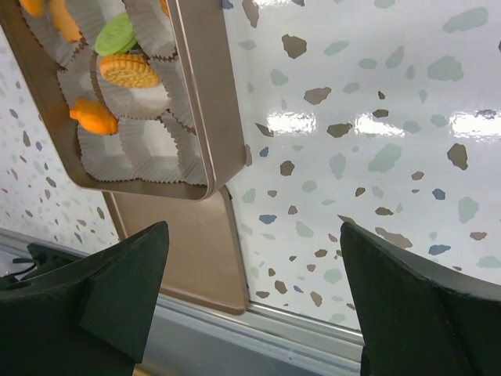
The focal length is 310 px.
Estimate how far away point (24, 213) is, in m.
0.546
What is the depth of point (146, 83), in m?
0.274
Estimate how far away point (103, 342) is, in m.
0.086
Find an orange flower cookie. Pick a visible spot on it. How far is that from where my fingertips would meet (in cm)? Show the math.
Where the fingertips would meet: at (253, 230), depth ≈ 14.9 cm
Orange flower cookie: at (127, 70), depth ≈ 24.9 cm
Ahead = object depth − fingertip depth = 24.9 − 14.9 = 10.0 cm
Right of the fingertips ≈ -10.4 cm
Down from the fingertips ≈ -11.8 cm
Total distance = √(ahead² + right² + down²) = √(10.0² + (-10.4)² + (-11.8)²) = 18.6 cm
